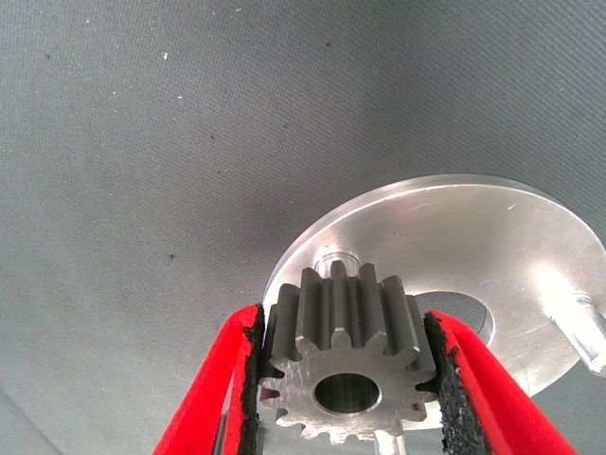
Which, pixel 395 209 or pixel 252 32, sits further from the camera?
pixel 395 209

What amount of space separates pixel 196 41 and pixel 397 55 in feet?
0.174

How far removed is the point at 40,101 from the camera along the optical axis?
0.340 ft

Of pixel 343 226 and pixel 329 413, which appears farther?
pixel 343 226

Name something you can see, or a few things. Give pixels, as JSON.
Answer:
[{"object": "carrier pin", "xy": [333, 260]}]

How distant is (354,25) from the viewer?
0.307ft

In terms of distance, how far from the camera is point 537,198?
0.372ft

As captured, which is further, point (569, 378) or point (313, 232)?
point (569, 378)

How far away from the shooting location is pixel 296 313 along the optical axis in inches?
3.32

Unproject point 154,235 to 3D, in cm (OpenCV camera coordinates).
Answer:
(-5.4, 0.2, 12.8)

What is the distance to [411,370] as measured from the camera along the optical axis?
3.06 inches

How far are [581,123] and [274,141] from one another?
9.1 cm

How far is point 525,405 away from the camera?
64 mm

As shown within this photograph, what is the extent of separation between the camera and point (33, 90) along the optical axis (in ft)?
0.334

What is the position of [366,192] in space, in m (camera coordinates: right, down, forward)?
(0.019, -0.012, 0.119)

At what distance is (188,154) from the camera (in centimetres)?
11.2

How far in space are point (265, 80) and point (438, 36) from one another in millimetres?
47

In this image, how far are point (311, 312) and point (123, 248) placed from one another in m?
0.085
